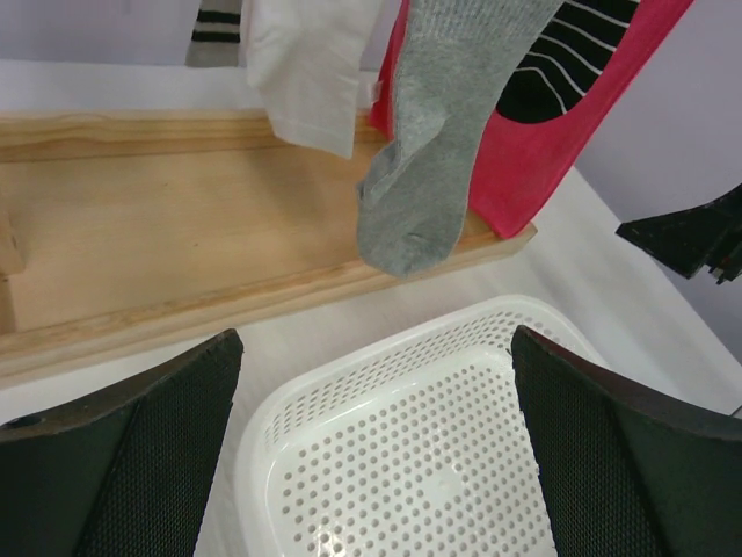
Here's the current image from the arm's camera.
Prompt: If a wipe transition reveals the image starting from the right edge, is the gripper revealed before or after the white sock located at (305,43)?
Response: before

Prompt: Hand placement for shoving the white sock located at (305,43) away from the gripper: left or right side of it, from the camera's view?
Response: right

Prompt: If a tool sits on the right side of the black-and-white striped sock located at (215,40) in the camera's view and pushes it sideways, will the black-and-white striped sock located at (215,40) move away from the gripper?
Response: yes

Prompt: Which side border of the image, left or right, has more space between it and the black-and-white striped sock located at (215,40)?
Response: right

